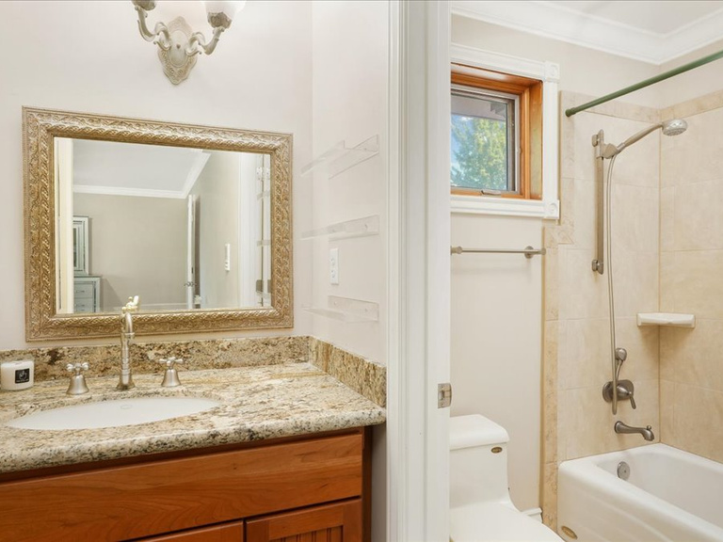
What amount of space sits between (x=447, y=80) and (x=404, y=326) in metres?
0.61

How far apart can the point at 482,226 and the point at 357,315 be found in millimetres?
944

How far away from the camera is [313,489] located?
109cm

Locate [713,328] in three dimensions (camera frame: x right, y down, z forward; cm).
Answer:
(162, 27, 222)

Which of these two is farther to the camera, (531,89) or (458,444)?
(531,89)

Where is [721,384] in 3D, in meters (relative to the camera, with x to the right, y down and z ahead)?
(1.63, 0.52, 2.19)

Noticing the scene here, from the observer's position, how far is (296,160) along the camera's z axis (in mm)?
1672

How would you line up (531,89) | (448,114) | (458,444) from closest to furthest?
(448,114)
(458,444)
(531,89)

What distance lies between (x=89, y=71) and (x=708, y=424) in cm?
295

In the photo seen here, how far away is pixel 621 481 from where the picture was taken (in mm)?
1957

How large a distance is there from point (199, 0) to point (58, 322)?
1173 mm

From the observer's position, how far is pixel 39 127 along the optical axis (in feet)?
4.37

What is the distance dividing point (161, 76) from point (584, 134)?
6.07 feet

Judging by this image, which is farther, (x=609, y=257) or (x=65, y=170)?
(x=609, y=257)

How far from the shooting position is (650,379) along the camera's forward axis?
7.89 ft

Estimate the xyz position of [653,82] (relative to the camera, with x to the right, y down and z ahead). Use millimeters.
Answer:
(1195, -777, 1960)

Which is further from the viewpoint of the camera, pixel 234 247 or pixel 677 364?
pixel 677 364

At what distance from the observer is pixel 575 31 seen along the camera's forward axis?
2.18 m

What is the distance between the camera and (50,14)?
1.36 m

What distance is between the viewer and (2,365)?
4.07ft

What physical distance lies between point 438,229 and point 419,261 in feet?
0.30

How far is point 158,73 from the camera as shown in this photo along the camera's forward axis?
1.48m

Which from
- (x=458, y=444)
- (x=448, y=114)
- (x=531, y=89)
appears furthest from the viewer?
(x=531, y=89)
